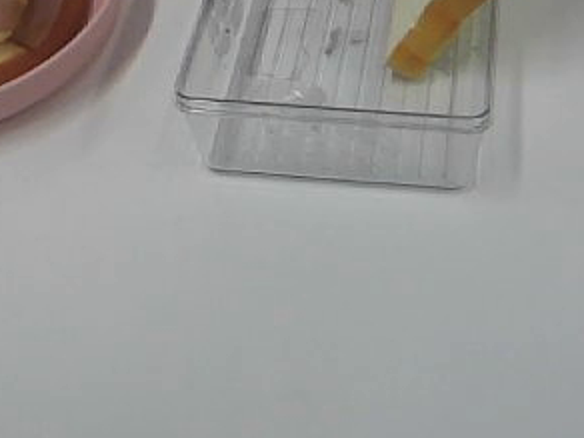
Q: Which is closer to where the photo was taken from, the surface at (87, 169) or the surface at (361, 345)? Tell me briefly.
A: The surface at (361, 345), by the look of it.
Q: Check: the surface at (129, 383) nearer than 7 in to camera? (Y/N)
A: N
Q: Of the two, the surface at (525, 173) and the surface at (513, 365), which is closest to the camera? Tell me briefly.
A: Closer: the surface at (513, 365)
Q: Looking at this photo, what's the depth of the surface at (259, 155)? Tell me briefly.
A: 17.2 in from the camera.
